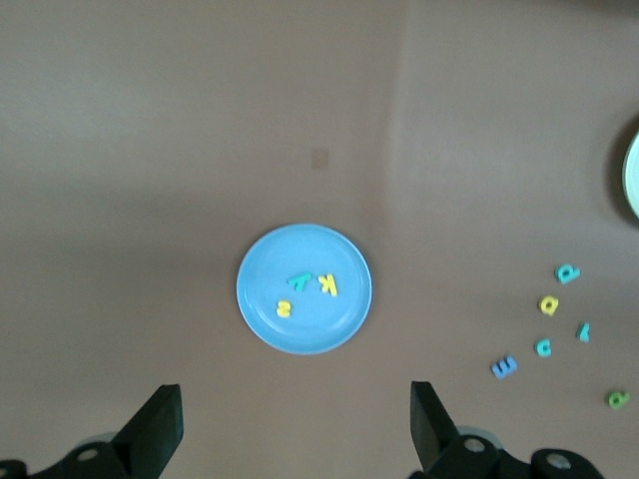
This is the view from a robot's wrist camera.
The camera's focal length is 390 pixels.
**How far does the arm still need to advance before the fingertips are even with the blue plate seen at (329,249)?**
413 millimeters in the pointing direction.

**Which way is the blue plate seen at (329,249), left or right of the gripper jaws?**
The blue plate seen at (329,249)? right.

